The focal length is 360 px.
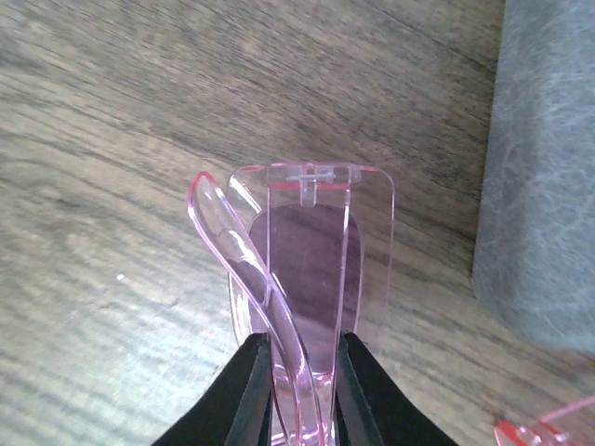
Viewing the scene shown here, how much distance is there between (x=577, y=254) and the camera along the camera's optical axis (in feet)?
0.28

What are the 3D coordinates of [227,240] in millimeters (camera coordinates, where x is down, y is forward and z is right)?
(6, 118, -22)

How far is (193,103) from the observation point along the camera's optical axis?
12.3 cm

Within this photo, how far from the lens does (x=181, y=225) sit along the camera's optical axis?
0.421 ft

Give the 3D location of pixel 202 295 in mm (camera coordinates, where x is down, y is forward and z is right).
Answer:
(26, 130, -34)

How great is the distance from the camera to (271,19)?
4.65 inches

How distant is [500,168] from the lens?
0.10 m

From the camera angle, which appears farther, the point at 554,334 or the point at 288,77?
the point at 288,77

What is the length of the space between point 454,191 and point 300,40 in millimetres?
71

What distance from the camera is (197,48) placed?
0.12m

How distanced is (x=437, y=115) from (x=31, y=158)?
14.3 cm

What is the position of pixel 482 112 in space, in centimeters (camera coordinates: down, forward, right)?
(-3.5, 11.6, 6.0)

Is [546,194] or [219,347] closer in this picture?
[546,194]

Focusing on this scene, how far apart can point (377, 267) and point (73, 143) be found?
11.6 centimetres

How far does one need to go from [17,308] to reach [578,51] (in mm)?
193

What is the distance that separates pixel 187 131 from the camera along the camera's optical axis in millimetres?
124

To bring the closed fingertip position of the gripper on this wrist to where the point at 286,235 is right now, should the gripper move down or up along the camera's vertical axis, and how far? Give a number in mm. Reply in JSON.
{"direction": "up", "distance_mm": 30}

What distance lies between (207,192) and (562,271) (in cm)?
10.4

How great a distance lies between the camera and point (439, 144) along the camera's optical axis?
11.8 cm

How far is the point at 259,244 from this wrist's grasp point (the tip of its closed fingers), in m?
0.04

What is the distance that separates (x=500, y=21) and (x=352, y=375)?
4.51 inches

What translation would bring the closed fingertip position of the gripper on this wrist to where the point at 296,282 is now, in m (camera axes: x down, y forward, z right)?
(-0.015, 0.024, -0.001)

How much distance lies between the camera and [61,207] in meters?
0.13

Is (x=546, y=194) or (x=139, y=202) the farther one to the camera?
(x=139, y=202)

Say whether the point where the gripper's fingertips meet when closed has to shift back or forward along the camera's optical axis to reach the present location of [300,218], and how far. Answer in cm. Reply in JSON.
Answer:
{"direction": "forward", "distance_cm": 2.2}

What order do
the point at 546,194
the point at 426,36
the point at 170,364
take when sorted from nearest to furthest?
the point at 546,194 < the point at 426,36 < the point at 170,364

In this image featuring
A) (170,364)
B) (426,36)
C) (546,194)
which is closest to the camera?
(546,194)
